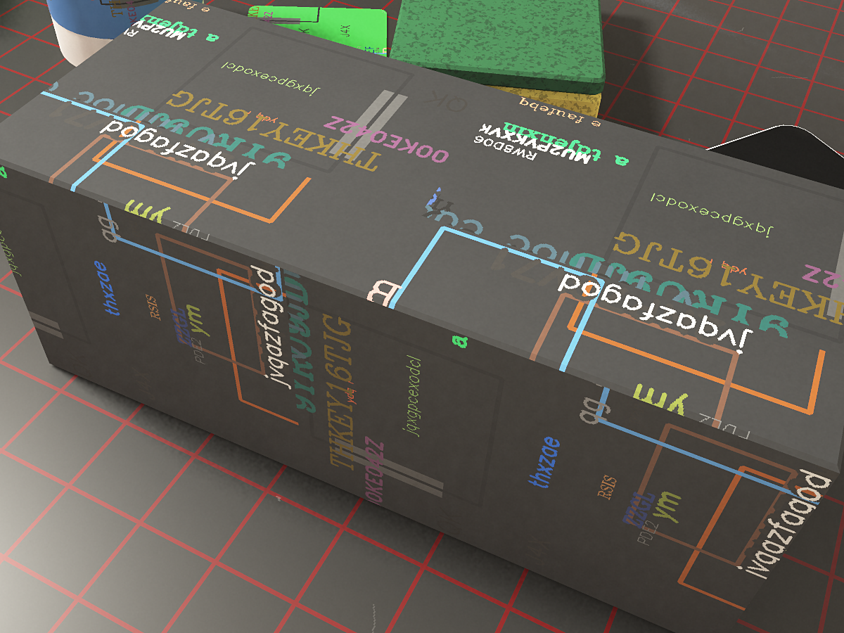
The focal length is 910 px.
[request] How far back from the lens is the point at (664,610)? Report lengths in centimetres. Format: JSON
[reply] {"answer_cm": 18.7}
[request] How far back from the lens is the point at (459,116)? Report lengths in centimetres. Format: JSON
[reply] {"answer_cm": 19.7}
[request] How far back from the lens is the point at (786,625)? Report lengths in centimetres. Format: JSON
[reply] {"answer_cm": 19.4}
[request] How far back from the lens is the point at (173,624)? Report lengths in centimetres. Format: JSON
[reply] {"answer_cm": 18.8}
